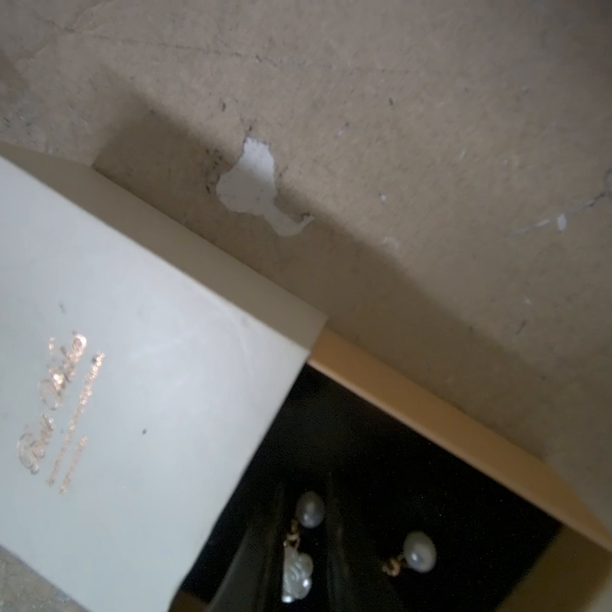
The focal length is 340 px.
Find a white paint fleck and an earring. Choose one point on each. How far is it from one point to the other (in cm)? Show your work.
White paint fleck: pixel (246, 185), depth ≈ 10.5 cm
Earring: pixel (297, 564), depth ≈ 6.6 cm
Gap in the image plane ≈ 8.2 cm
Depth gap = 10.5 - 6.6 = 3.9 cm
Total distance = √(gap in the image plane² + depth gap²) = √(8.2² + 3.9²) = 9.1 cm
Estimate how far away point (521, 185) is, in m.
0.092
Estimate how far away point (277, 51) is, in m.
0.098
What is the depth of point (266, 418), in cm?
7.5
